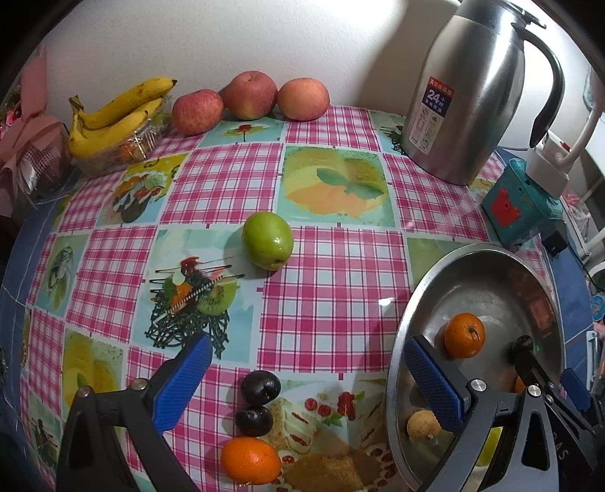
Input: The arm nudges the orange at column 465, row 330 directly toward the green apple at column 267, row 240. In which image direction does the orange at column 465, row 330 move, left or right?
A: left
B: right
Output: A
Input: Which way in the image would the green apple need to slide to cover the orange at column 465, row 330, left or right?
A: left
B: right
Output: B
